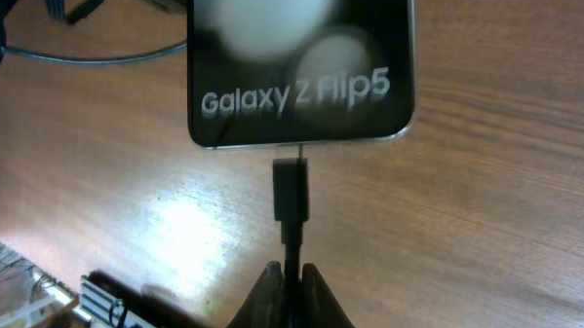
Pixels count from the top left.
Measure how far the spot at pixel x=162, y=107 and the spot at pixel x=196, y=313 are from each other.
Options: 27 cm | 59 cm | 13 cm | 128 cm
27 cm
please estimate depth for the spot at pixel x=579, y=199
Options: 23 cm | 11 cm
23 cm
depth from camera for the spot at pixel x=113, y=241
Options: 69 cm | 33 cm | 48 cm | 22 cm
48 cm
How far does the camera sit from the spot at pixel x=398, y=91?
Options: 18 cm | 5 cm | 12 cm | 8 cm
8 cm
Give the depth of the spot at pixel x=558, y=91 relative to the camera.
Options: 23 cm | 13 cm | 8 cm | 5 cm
23 cm
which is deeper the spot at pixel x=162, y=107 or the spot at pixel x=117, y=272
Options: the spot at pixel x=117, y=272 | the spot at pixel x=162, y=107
the spot at pixel x=117, y=272
